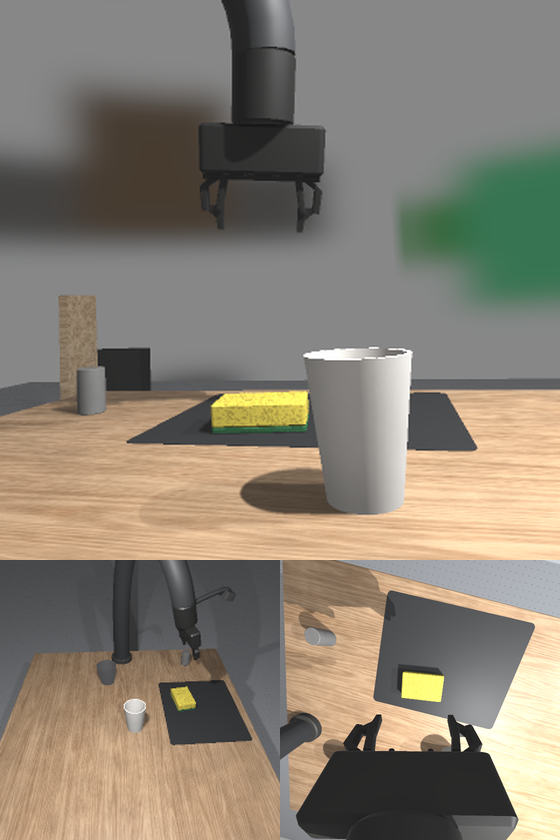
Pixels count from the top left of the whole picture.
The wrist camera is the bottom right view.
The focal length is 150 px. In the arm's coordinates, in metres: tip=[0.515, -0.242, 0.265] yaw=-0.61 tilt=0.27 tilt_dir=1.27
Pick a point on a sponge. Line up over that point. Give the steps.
Sponge: at (422, 686)
Where the gripper would land: (424, 686)
Error right in the picture: about -0.006 m
Error up in the picture: about 0.000 m
Picture right, in the arm's axes = (cos(yaw), sin(yaw)) = (cos(-0.61), sin(-0.61)) = (0.820, -0.573)
Picture up, in the arm's axes = (-sin(yaw), cos(yaw)) = (0.573, 0.820)
Move = error right * picture right + error up * picture up = -0.006 * (0.820, -0.573) + 0.000 * (0.573, 0.820) = (-0.005, 0.003) m
Target = tip + move = (0.515, -0.242) + (-0.005, 0.003) = (0.510, -0.239) m
Distance to move = sqrt((-0.005)^2 + 0.003^2) = 0.006 m
Lined up to begin with (within 0.02 m)? 0.006 < 0.02, so yes
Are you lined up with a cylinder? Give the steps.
Cylinder: at (320, 637)
Where the gripper would land: (424, 686)
Error right in the picture: about -0.225 m
Error up in the picture: about 0.109 m
Picture right, in the arm's axes = (cos(yaw), sin(yaw)) = (cos(-0.61), sin(-0.61)) = (0.820, -0.573)
Picture up, in the arm's axes = (-sin(yaw), cos(yaw)) = (0.573, 0.820)
Move = error right * picture right + error up * picture up = -0.225 * (0.820, -0.573) + 0.109 * (0.573, 0.820) = (-0.122, 0.218) m
Target = tip + move = (0.515, -0.242) + (-0.122, 0.218) = (0.393, -0.024) m
Distance to move = sqrt((-0.122)^2 + 0.218^2) = 0.250 m
Lined up (within 0.02 m)? 0.250 >= 0.02, so no
